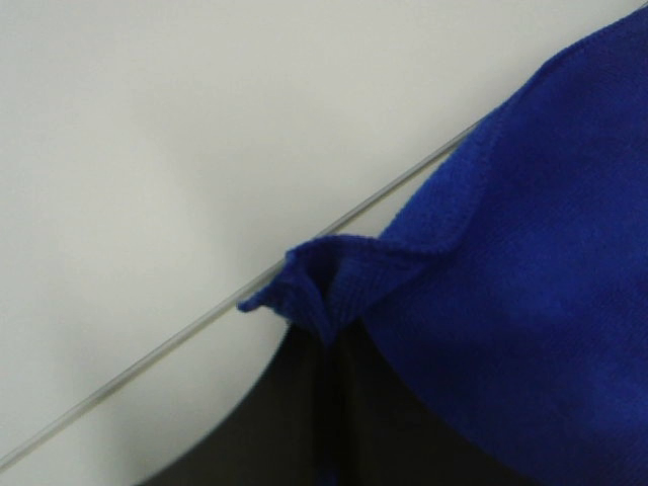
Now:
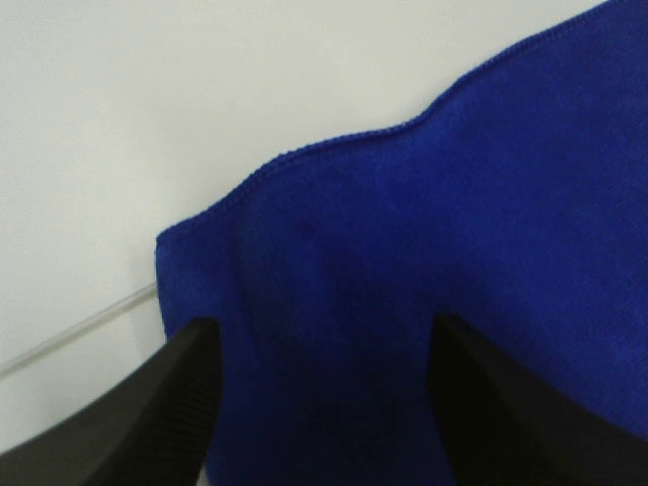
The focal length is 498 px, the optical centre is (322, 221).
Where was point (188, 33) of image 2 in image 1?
[178, 98]
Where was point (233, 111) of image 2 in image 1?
[225, 167]
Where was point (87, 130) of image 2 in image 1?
[96, 197]
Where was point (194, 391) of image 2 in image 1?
on the gripper
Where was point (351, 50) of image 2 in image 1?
[326, 99]
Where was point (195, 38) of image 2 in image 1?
[185, 102]
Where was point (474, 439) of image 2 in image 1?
on the gripper
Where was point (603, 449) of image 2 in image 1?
on the gripper
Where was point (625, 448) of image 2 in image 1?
on the gripper
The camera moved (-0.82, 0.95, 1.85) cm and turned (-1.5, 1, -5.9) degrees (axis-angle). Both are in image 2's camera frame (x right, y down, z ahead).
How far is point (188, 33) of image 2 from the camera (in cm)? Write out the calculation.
In image 1: (178, 98)
Lens distortion: small
Corrected for the turn = (178, 98) rotated by (1.5, -1, 5.9) degrees = (182, 69)
Shift in y = 69 - 33 = 36 px
Pixels from centre = 69 - 221 = -152 px
Depth = (focal length * move down - pixels from centre * move ahead) / shift = (498 * 0.95 - (-152) * 1.85) / 36 = (473.1 - (-281.2)) / 36 = 754.3 / 36 = 21.0 cm
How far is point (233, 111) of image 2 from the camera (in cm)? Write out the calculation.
In image 1: (225, 167)
Lens distortion: small
Corrected for the turn = (225, 167) rotated by (1.5, -1, 5.9) degrees = (222, 143)
Shift in y = 143 - 111 = 32 px
Pixels from centre = 143 - 221 = -78 px
Depth = (focal length * move down - pixels from centre * move ahead) / shift = (498 * 0.95 - (-78) * 1.85) / 32 = (473.1 - (-144.3)) / 32 = 617.4 / 32 = 19.3 cm
